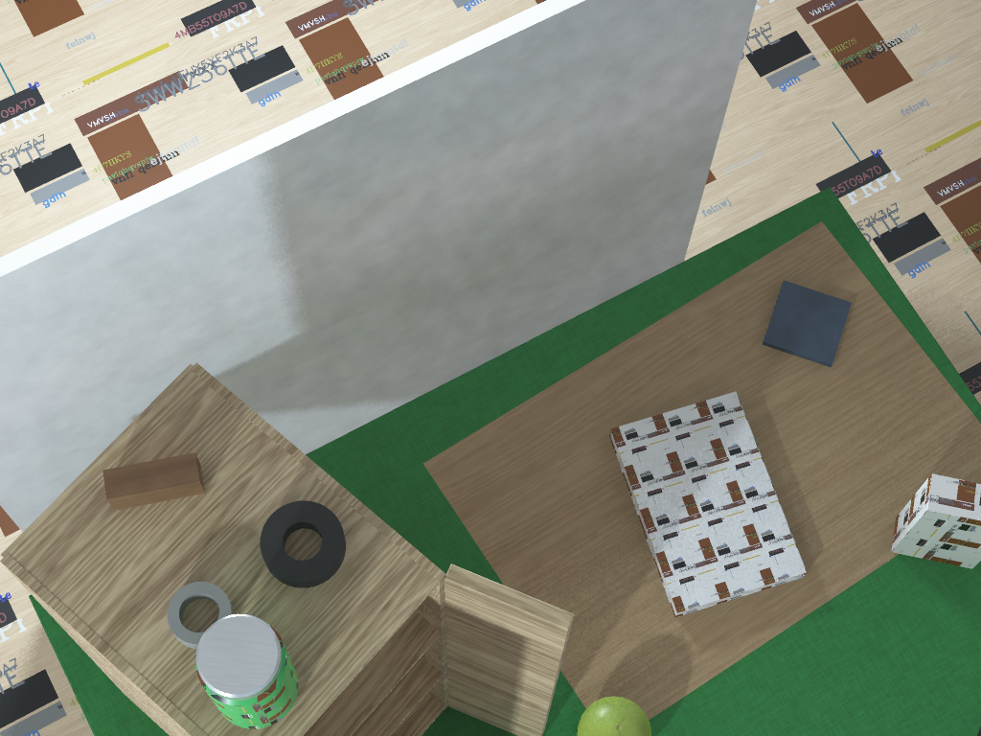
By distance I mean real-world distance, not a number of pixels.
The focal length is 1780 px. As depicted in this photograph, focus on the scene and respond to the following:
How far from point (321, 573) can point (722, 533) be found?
2.379 feet

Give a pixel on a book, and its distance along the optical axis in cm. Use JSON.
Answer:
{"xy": [706, 504], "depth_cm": 204.1}

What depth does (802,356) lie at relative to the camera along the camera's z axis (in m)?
2.13

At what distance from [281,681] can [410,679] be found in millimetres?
494

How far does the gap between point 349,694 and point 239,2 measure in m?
1.79

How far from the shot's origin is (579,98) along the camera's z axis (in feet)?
7.10

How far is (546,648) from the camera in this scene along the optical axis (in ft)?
4.99

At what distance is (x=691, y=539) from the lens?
2.03m

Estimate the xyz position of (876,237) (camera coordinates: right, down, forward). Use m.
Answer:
(0.640, -0.217, 2.956)

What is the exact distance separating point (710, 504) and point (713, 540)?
42 mm

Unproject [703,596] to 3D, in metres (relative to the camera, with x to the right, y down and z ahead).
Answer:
(0.240, 0.257, 2.002)

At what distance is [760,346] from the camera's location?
2138mm

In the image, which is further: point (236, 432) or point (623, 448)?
point (623, 448)

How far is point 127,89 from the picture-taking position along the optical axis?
9.953 feet

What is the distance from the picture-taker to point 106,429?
2.30 metres

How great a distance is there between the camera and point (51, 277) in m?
1.88

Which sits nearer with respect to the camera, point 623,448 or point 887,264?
point 623,448

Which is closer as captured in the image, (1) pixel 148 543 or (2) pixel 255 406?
(1) pixel 148 543
